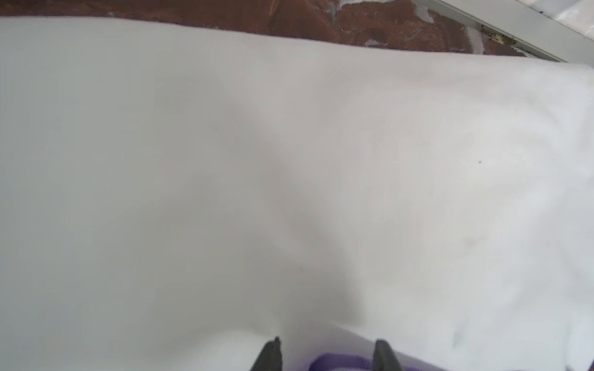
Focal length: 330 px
Prompt: What distance is point (483, 168) from the camera at (meters)? Tell me briefly.
Response: By my estimate, point (483, 168) is 0.113 metres from the camera.

Prompt: How far back from the lens is the white t-shirt located at (214, 185) (meters)? Answer in a sentence.
Response: The white t-shirt located at (214, 185) has a depth from the camera of 0.103 metres.

Prompt: From where this photo was taken, how far away is point (536, 210) (meters)? Tell me briefly.
Response: Point (536, 210) lies at roughly 0.117 metres from the camera.

Prompt: What's the straight distance from the white t-shirt located at (214, 185) over to point (221, 89) (meters)? Answer in a sentence.
Response: As the crow flies, the white t-shirt located at (214, 185) to point (221, 89) is 0.028 metres.

Prompt: please estimate depth for point (28, 164)
I need it in meters. Tell me briefly.
Response: The depth of point (28, 164) is 0.094 metres.

Prompt: So how far away from us is point (284, 78) in this picture (meters)? Answer in a sentence.
Response: The distance between the camera and point (284, 78) comes out to 0.109 metres.

